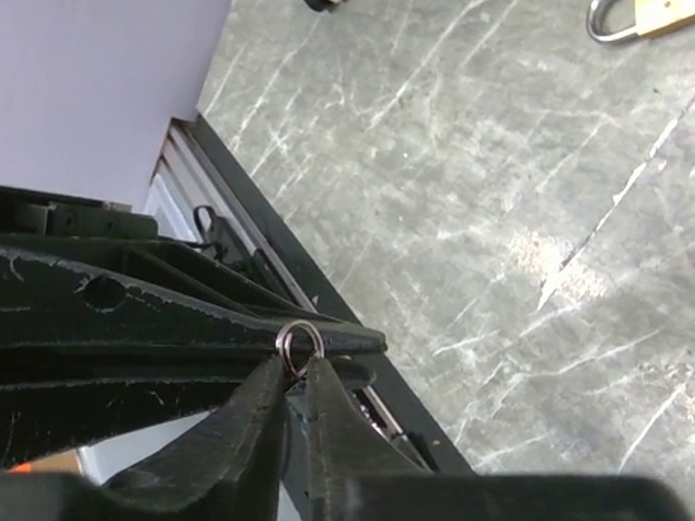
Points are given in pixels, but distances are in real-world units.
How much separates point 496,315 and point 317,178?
21.3 cm

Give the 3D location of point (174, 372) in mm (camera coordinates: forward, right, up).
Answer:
(143, -43, -28)

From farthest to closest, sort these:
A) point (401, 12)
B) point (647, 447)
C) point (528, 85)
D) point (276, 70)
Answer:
point (276, 70), point (401, 12), point (528, 85), point (647, 447)

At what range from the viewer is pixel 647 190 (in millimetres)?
291

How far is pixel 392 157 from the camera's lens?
1.417 ft

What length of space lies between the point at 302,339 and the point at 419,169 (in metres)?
0.27

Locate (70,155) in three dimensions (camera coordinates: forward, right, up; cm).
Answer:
(70.0, -33.3, 12.6)

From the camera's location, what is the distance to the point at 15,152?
664 mm

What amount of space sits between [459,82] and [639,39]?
0.374 feet

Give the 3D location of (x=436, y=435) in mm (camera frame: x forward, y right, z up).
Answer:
(375, 56, -112)

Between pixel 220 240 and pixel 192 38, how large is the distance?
0.841 feet

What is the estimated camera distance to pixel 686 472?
263 mm

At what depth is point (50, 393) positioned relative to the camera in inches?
4.92

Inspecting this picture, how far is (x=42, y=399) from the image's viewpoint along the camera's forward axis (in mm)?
124

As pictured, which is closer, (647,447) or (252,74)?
(647,447)

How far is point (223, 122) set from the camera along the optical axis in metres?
0.65

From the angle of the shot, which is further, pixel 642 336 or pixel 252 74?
pixel 252 74

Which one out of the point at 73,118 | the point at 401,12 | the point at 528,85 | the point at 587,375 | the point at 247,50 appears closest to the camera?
the point at 587,375

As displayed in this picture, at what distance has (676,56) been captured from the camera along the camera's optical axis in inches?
11.36

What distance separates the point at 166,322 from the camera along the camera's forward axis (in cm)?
13.9

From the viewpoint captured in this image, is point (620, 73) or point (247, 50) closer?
point (620, 73)

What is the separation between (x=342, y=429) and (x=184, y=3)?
2.212 ft

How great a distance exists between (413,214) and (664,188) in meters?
0.16
